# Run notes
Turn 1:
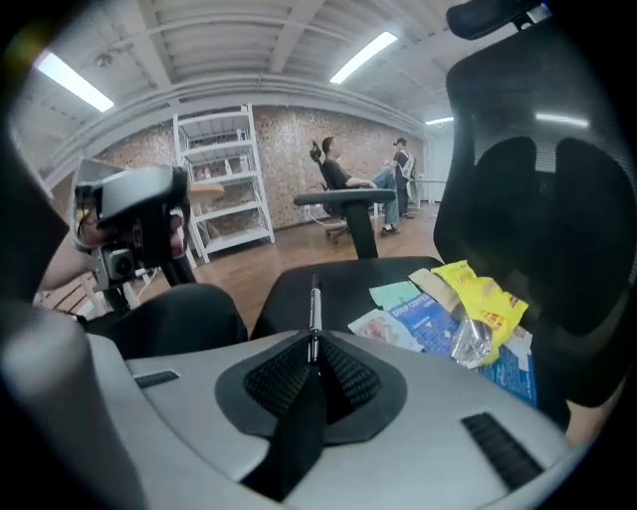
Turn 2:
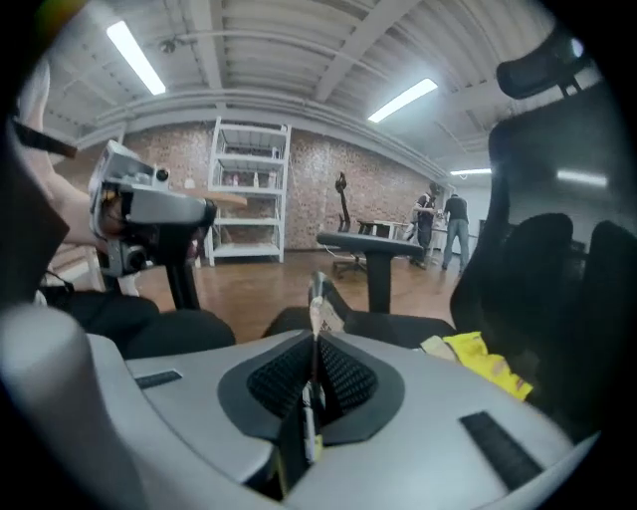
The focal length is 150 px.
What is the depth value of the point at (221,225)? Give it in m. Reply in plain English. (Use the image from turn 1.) About 2.14 m.
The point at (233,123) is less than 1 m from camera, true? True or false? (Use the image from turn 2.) false
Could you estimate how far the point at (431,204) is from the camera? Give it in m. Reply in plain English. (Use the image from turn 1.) Close to 3.89 m.
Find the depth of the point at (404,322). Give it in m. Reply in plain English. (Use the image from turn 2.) It's about 0.28 m away.
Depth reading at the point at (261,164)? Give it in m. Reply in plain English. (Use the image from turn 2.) Estimated at 1.85 m.
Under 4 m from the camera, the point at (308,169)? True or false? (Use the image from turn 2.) true
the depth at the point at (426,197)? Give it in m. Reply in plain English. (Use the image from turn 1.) The point at (426,197) sits about 4.09 m away.
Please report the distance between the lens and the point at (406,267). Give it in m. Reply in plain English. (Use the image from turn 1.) Looks like 0.31 m.
